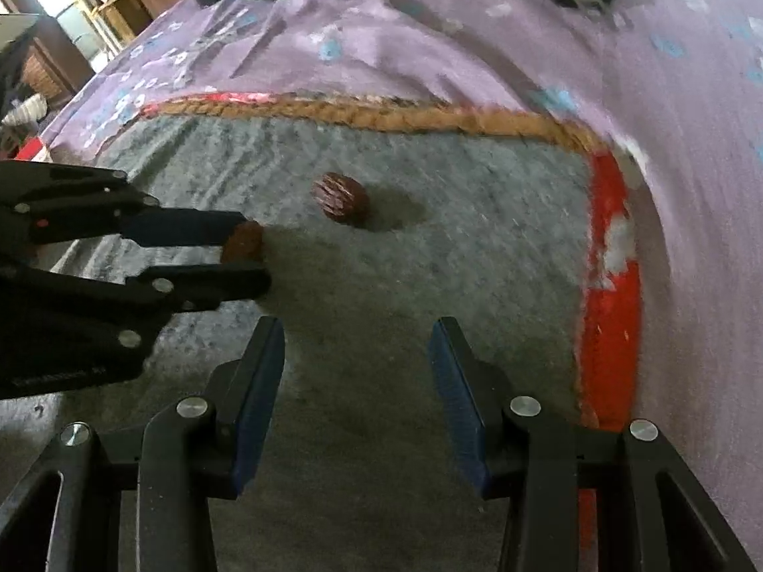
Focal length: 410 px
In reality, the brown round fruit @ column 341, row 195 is 1.9 centimeters wide.
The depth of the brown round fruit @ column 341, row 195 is 17.2 centimeters.
